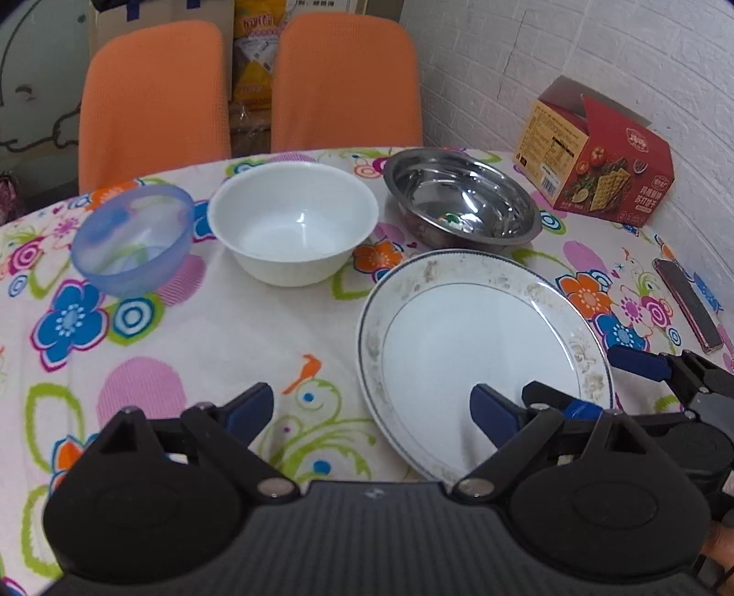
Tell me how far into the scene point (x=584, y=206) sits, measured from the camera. roughly 390 mm
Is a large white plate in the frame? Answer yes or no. yes
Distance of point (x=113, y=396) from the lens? roughly 156 mm
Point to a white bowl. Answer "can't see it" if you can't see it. (x=293, y=220)
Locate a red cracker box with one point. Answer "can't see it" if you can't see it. (x=596, y=155)
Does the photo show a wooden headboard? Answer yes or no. no
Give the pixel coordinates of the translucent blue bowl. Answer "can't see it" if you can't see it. (x=133, y=234)
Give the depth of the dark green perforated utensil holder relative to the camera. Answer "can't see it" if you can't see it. can't see it
